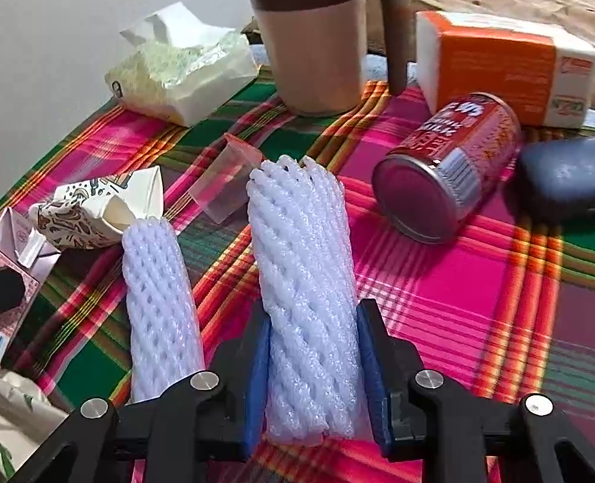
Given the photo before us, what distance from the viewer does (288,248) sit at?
119mm

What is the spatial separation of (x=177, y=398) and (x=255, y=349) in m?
0.026

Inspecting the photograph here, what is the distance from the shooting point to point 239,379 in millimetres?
82

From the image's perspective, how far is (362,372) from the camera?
0.101 m

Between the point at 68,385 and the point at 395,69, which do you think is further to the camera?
the point at 395,69

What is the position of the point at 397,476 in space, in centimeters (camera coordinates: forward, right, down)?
(11.4, 3.6, 8.9)

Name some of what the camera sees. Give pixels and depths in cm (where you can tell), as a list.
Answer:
- red can (450, 166): 15.1 cm
- white foam net (304, 297)
- mug (313, 28): 21.6 cm
- clear plastic cup (230, 177)

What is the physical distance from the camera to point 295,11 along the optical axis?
0.679ft

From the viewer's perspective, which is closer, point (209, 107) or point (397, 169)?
point (397, 169)

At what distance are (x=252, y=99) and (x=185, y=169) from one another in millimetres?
99

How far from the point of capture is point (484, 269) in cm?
16.5

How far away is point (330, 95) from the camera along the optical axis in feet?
0.864

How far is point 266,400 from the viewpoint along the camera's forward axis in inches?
3.80

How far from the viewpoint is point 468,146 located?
0.517ft

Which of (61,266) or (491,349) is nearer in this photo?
(491,349)

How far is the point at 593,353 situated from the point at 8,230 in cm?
27.3

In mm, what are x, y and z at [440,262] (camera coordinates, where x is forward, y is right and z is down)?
(173, 71, 11)

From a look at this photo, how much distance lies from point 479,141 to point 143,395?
0.188 m
